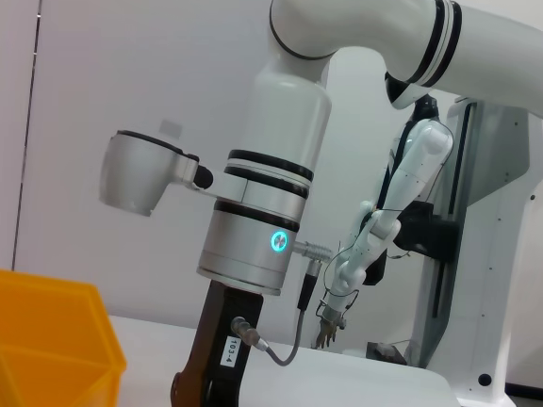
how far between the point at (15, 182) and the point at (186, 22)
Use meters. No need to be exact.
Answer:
approximately 0.32 m
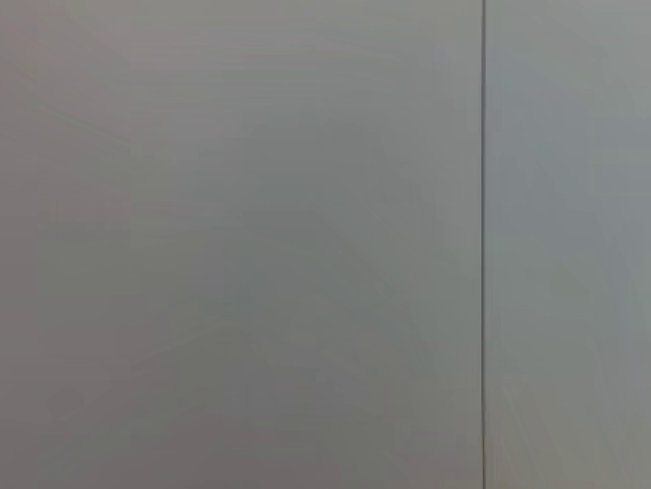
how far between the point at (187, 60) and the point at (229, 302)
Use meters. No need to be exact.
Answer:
approximately 0.13 m
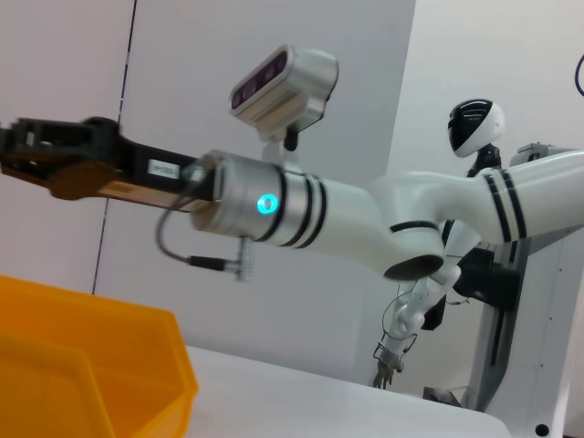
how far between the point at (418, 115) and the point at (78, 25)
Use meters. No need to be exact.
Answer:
approximately 2.07 m
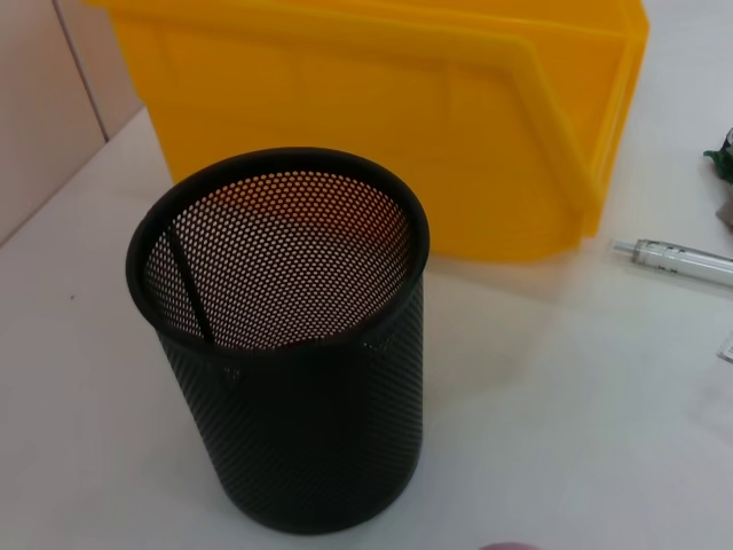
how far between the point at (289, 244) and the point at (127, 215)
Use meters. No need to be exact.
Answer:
approximately 0.15 m
